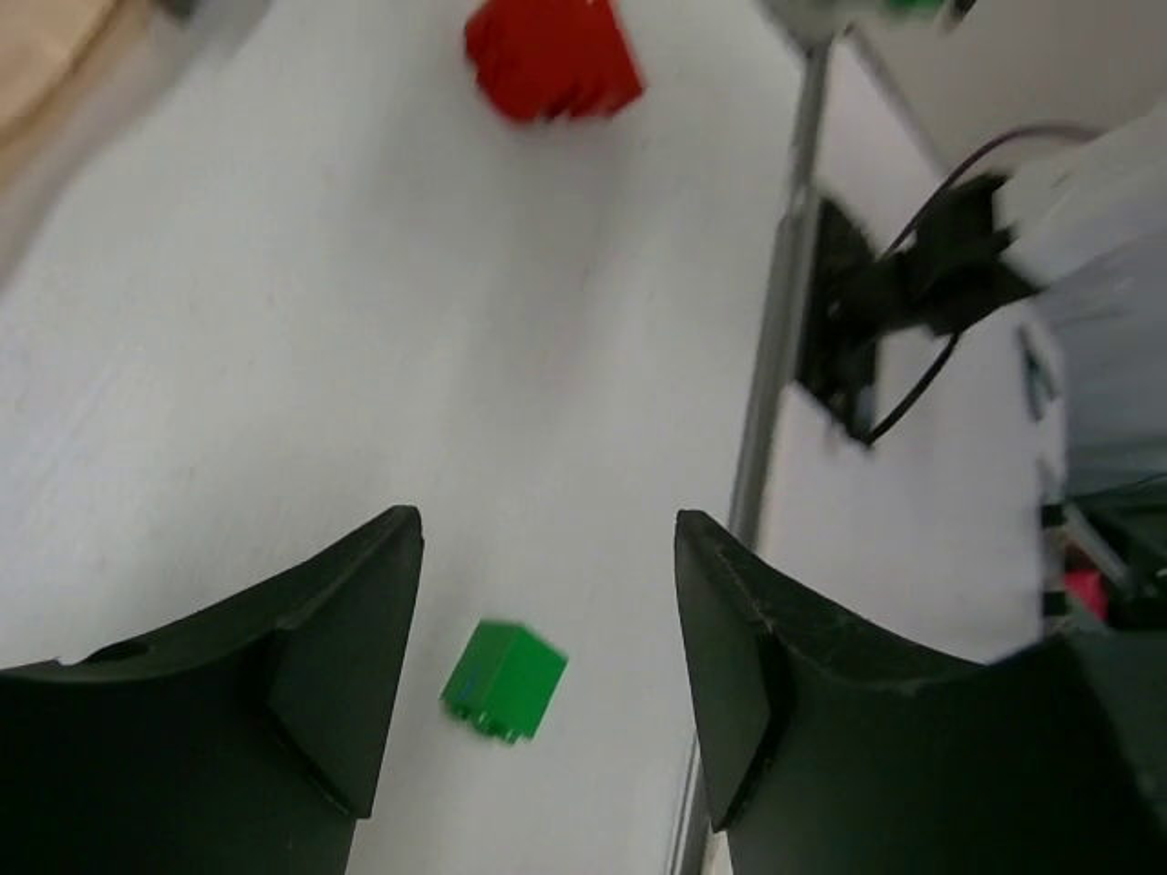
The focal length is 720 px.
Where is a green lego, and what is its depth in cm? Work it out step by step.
Location: (504, 679)
Edge pixels: (479, 731), (529, 631)
Apparent size = sqrt((529 - 479)^2 + (731 - 631)^2) = 112 px
Actual size ≈ 4.5 cm
Depth = focal length * actual size / apparent size = 720 * 4.5 / 112 = 28.9 cm
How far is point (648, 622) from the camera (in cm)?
39.7
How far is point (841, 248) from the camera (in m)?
0.594
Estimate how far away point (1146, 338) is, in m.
1.010
